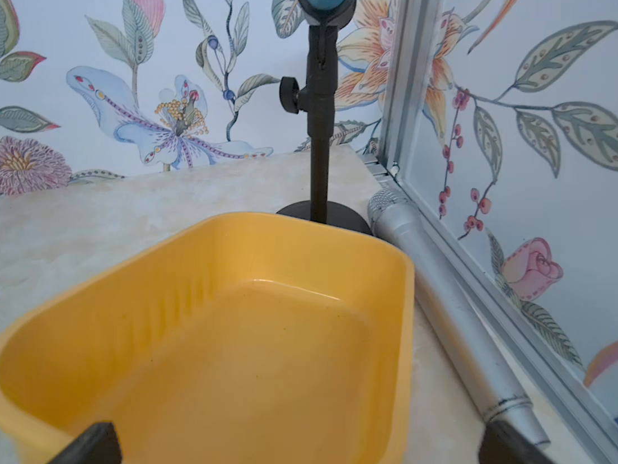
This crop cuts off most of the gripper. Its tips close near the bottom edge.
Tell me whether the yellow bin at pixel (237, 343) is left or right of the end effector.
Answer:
left
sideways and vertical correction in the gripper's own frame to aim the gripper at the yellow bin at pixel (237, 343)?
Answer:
left 4.7 centimetres, down 10.6 centimetres
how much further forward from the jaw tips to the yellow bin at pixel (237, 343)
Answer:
15.6 centimetres
